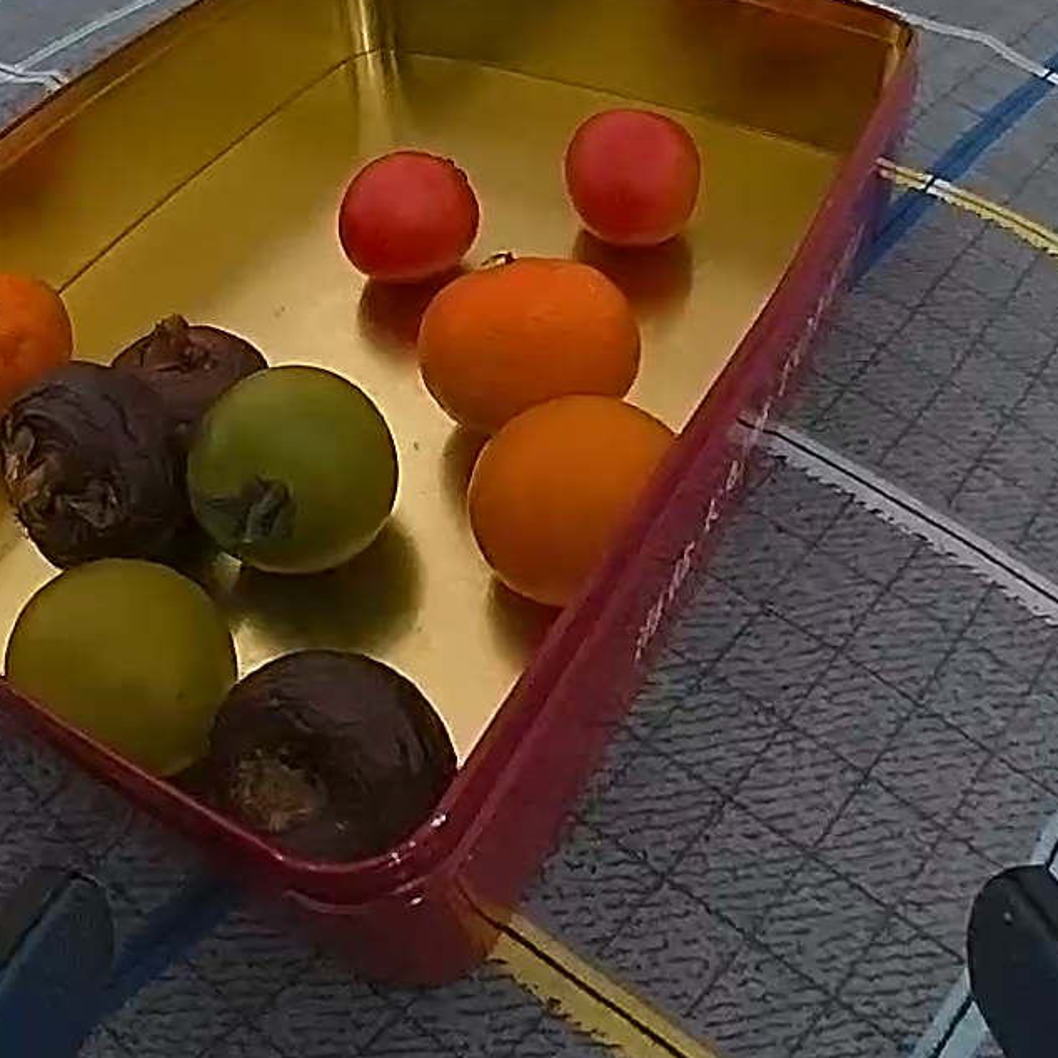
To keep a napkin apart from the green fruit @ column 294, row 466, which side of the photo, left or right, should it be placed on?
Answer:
right
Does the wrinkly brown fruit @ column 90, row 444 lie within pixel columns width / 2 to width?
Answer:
no
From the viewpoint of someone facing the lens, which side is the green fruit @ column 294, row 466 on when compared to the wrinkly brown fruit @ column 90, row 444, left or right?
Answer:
left
